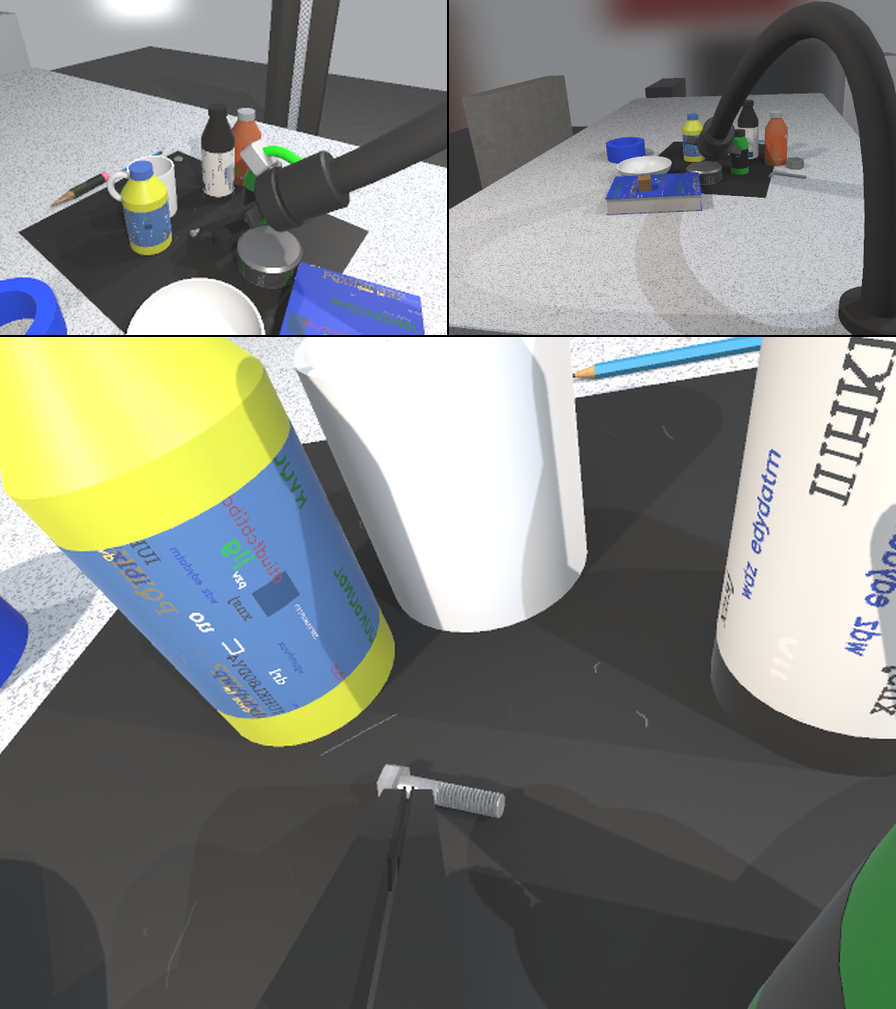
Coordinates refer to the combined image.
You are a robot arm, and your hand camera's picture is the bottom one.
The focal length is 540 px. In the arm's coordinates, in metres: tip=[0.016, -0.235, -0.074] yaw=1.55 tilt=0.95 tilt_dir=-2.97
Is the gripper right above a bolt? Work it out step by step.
Bolt: pixel (443, 792)
Going straight down, the gripper lands at: (423, 822)
Gap right in the picture ≈ 0.007 m
Gap up in the picture ≈ 0.003 m
Picture right, in the arm's axes = (cos(yaw), sin(yaw)) = (cos(1.55), sin(1.55)) = (0.021, 1.000)
Picture up, in the arm's axes = (-sin(yaw), cos(yaw)) = (-1.000, 0.021)
Move = gap right · picture right + gap up · picture up = 0.007 · (0.021, 1.000) + 0.003 · (-1.000, 0.021) = (-0.003, 0.007) m
New position = tip + move = (0.016, -0.235) + (-0.003, 0.007) = (0.013, -0.228) m
Distance to move = √((-0.003)² + 0.007²) = 0.008 m
Lined up (within 0.02 m)? 0.008 < 0.02, so yes
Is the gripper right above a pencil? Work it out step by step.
Pencil: pixel (671, 356)
Going straight down, the gripper lands at: (423, 822)
Gap right in the picture ≈ 0.111 m
Gap up in the picture ≈ 0.219 m
Picture right, in the arm's axes = (cos(yaw), sin(yaw)) = (cos(1.55), sin(1.55)) = (0.021, 1.000)
Picture up, in the arm's axes = (-sin(yaw), cos(yaw)) = (-1.000, 0.021)
Move = gap right · picture right + gap up · picture up = 0.111 · (0.021, 1.000) + 0.219 · (-1.000, 0.021) = (-0.217, 0.116) m
New position = tip + move = (0.016, -0.235) + (-0.217, 0.116) = (-0.201, -0.119) m
Distance to move = √((-0.217)² + 0.116²) = 0.246 m
Lined up (within 0.02 m)? 0.246 ≥ 0.02, so no
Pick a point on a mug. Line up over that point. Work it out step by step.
Mug: pixel (458, 468)
Going straight down, the gripper lands at: (423, 822)
Gap right in the picture ≈ 0.023 m
Gap up in the picture ≈ 0.064 m
Picture right, in the arm's axes = (cos(yaw), sin(yaw)) = (cos(1.55), sin(1.55)) = (0.021, 1.000)
Picture up, in the arm's axes = (-sin(yaw), cos(yaw)) = (-1.000, 0.021)
Move = gap right · picture right + gap up · picture up = 0.023 · (0.021, 1.000) + 0.064 · (-1.000, 0.021) = (-0.064, 0.024) m
New position = tip + move = (0.016, -0.235) + (-0.064, 0.024) = (-0.048, -0.211) m
Distance to move = √((-0.064)² + 0.024²) = 0.068 m
Lined up to begin with (within 0.02 m)? 0.068 ≥ 0.02, so no
